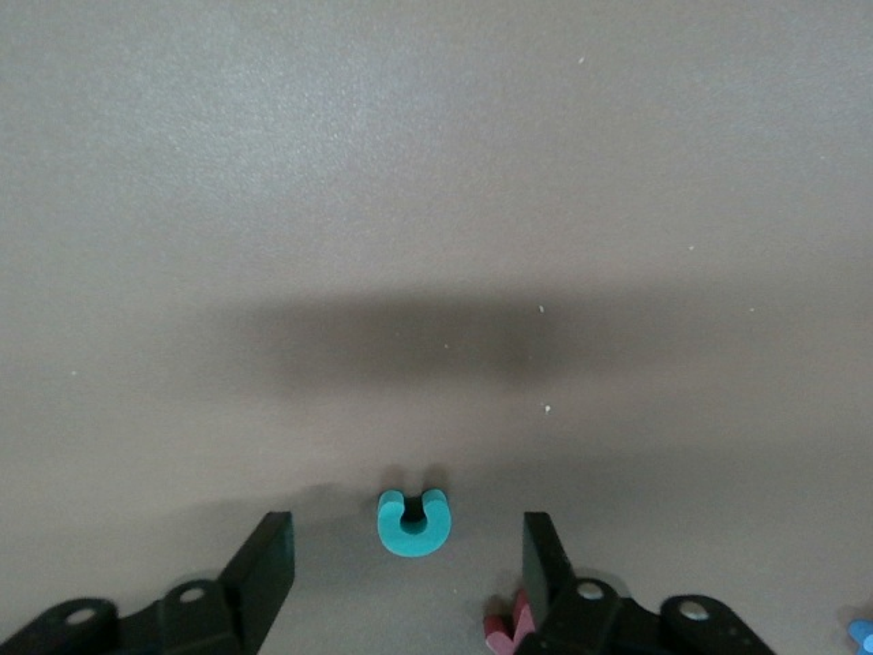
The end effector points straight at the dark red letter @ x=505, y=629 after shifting 3.4 centimetres right and 5.0 centimetres down.
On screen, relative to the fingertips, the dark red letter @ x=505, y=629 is lower.
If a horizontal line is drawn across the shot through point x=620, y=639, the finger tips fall above it.
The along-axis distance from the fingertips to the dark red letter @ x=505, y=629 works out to 2.7 centimetres.
